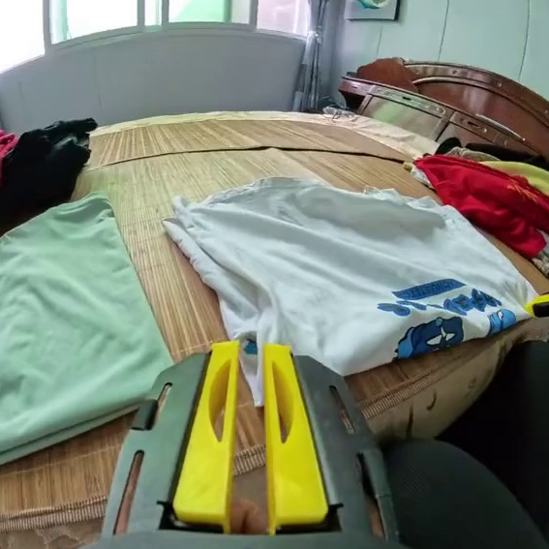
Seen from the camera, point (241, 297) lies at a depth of 28.0 centimeters.
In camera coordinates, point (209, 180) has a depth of 62.8 centimeters.
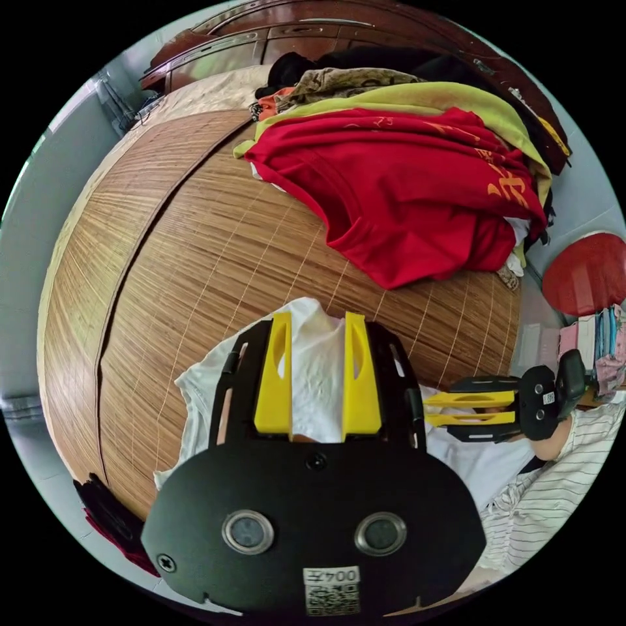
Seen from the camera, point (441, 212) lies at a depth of 18.5 centimeters.
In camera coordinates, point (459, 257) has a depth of 18.9 centimeters.
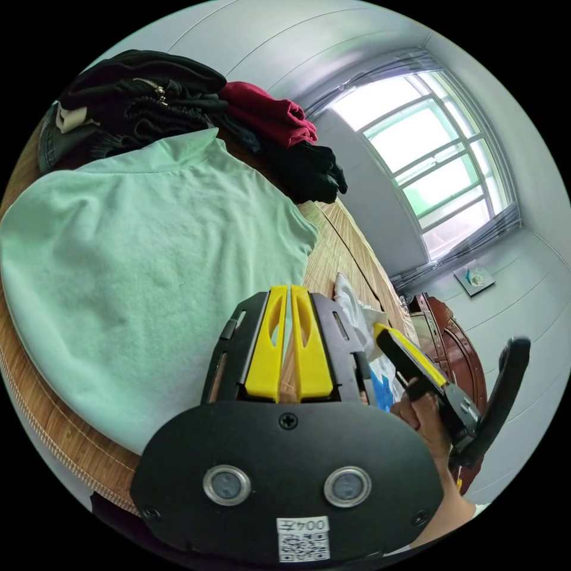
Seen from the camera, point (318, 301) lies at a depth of 10.5 centimeters.
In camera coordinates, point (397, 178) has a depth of 171.3 centimeters.
